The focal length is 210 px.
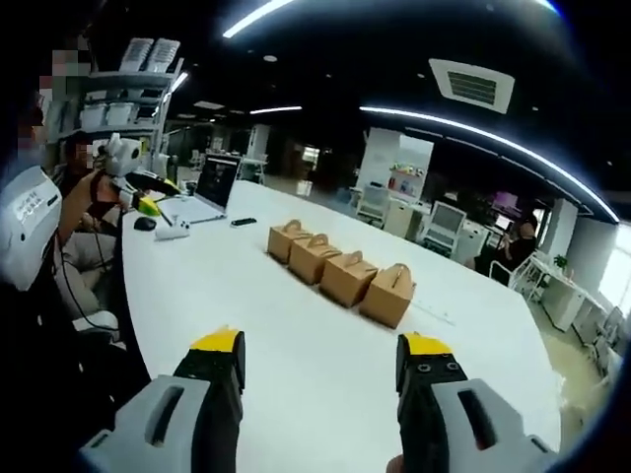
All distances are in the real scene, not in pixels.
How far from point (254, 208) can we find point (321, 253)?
0.692 m

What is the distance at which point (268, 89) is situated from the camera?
3607 mm

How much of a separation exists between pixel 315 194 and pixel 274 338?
529.0cm

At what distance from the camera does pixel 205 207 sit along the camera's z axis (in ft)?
2.814

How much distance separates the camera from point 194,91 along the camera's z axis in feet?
11.344

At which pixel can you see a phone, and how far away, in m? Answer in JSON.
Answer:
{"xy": [243, 222], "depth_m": 0.797}

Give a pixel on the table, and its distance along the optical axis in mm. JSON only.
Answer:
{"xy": [286, 335], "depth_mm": 345}

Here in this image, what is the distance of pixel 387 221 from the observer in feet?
10.670

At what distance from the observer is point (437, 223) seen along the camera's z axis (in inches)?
92.24

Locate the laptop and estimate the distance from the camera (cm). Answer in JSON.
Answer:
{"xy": [210, 187], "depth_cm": 88.3}

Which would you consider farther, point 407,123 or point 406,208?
point 407,123

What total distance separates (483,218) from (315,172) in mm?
4384

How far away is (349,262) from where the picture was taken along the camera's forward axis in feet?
1.557

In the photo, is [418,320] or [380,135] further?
[380,135]

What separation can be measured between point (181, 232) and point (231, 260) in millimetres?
222

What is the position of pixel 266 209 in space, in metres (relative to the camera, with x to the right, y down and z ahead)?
(-0.289, -0.156, 1.088)

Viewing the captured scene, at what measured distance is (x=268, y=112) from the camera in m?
4.912

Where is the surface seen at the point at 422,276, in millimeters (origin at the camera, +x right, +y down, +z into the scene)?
(382, 143, 703)

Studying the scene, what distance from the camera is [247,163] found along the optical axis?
16.991ft
